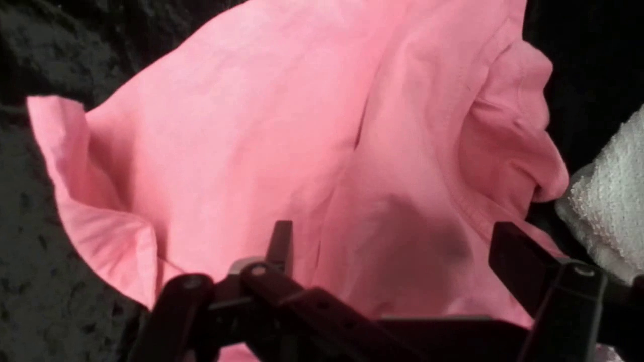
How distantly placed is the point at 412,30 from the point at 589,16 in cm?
12.6

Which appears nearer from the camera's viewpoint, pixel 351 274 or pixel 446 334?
pixel 446 334

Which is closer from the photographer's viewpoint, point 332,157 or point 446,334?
point 446,334

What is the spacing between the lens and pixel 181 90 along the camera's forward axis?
221 millimetres

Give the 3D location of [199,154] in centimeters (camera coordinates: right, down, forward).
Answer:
(-7.4, -1.7, 22.0)

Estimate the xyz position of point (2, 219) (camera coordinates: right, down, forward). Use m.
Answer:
(-0.199, 0.023, 0.229)

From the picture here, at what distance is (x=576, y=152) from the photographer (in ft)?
0.746

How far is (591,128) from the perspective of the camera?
0.746 feet

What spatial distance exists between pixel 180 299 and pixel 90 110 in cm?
17.8

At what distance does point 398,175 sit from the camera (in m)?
0.173

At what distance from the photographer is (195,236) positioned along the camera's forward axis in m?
0.219

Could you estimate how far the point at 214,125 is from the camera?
218 mm

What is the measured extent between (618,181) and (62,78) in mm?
318

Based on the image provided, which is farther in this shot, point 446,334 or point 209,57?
point 209,57

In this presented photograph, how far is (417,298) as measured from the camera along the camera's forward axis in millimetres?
172

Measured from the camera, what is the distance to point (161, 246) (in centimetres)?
22.0

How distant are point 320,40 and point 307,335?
0.586 ft
